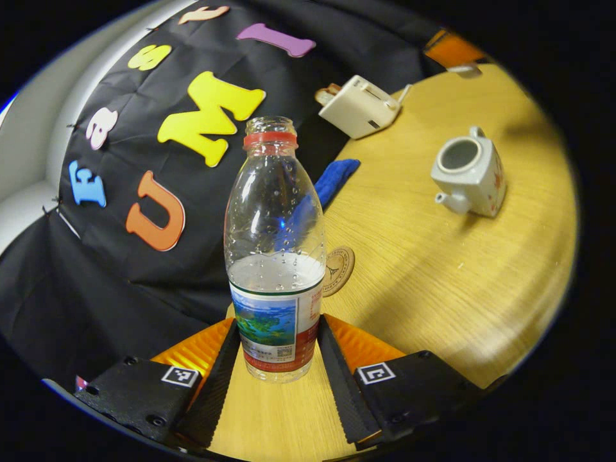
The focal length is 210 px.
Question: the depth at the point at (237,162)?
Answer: Estimated at 57.6 cm.

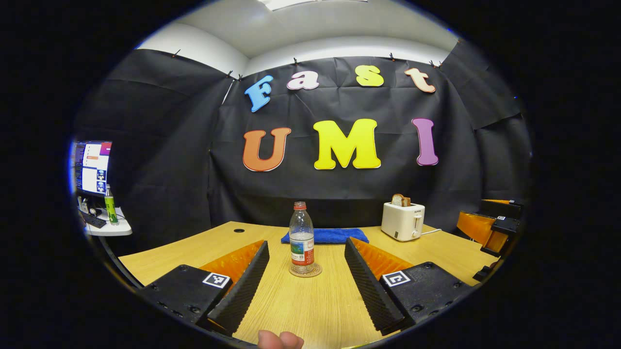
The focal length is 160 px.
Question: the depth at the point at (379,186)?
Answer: Estimated at 71.8 cm.

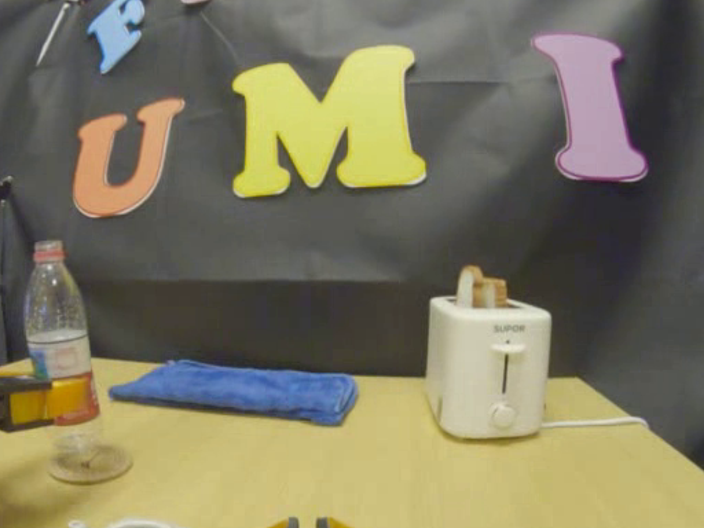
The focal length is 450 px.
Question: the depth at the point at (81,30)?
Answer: Estimated at 100.2 cm.

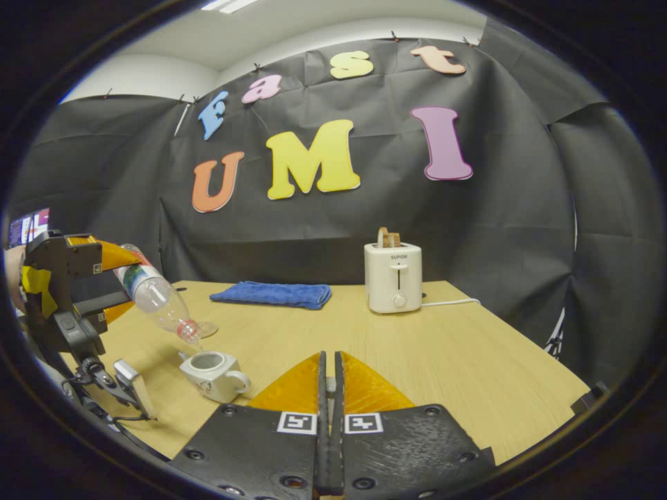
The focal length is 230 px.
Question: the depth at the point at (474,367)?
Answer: Estimated at 21.1 cm.

